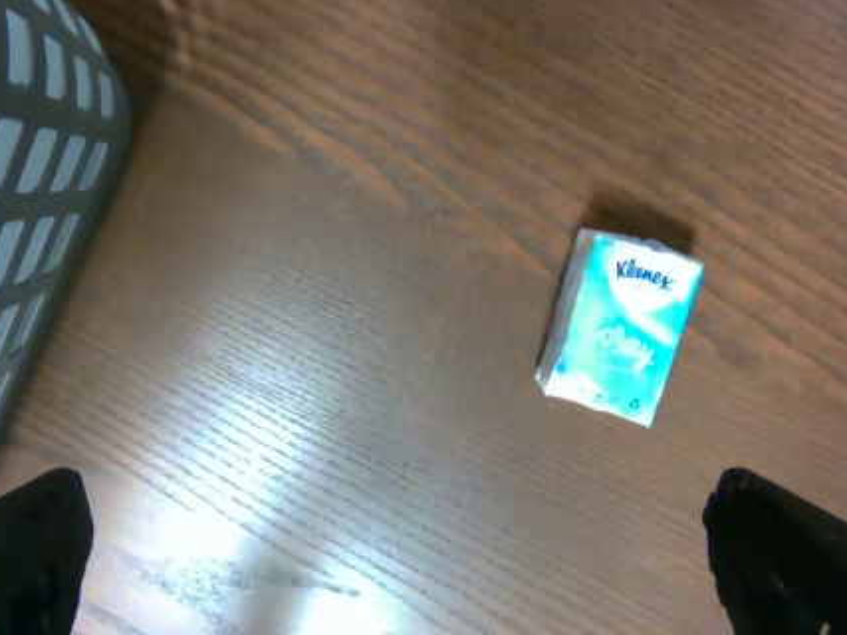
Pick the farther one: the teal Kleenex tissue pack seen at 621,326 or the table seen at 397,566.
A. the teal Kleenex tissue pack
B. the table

B.

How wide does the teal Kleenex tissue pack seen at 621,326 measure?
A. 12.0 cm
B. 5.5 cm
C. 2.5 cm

B.

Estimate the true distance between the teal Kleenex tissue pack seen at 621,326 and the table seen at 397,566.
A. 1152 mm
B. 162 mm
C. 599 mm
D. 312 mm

B.

